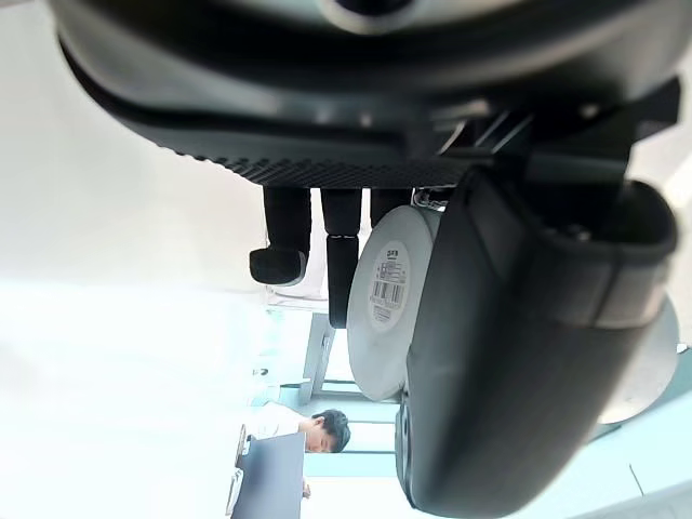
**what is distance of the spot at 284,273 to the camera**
5.3 in

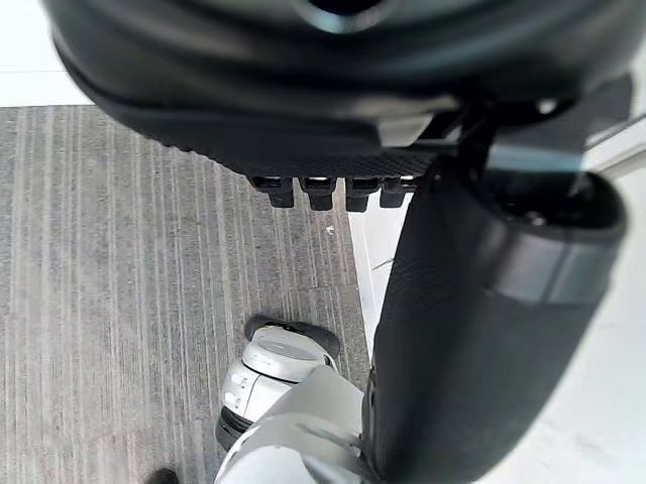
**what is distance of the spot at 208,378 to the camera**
22.1 in

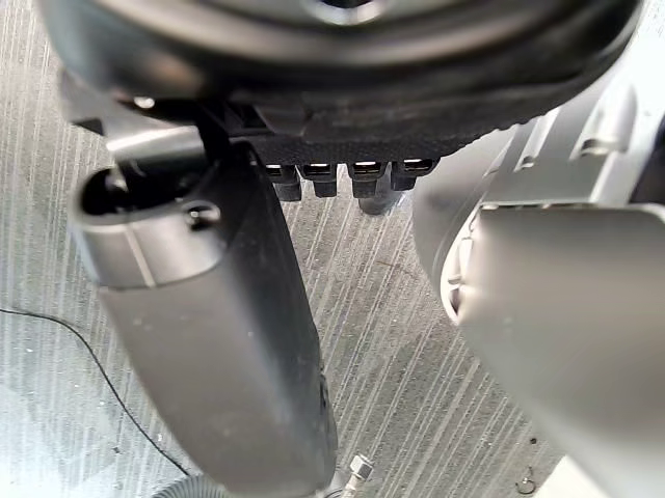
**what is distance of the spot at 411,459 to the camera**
27.1 in

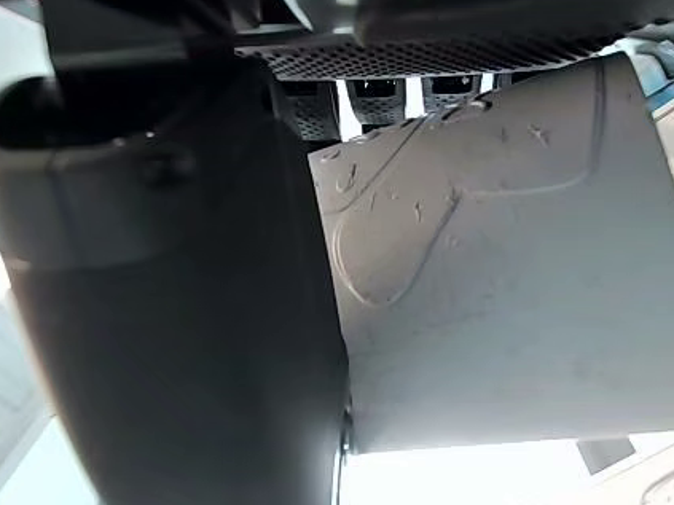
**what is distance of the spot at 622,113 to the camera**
2.9 in

